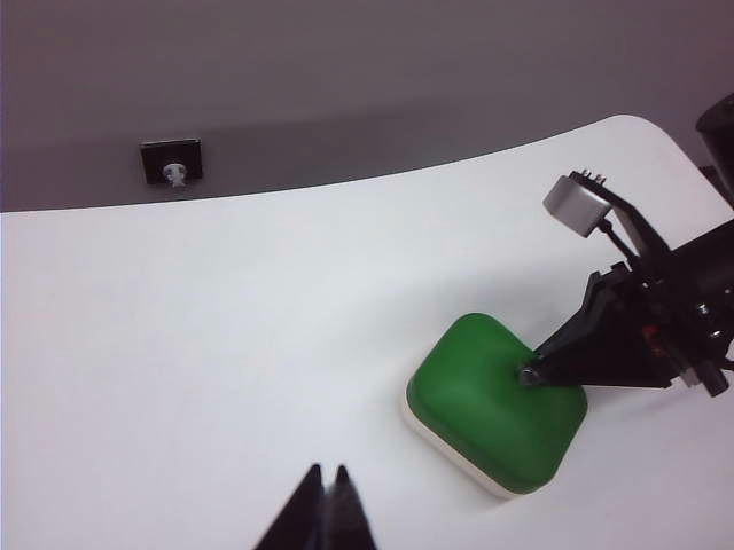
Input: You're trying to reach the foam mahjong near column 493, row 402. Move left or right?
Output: right
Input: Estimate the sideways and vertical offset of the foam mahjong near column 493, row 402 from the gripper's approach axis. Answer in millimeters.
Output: Move 79 mm right and 144 mm down.
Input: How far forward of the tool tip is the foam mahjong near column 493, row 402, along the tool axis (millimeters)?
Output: Still 179 mm.
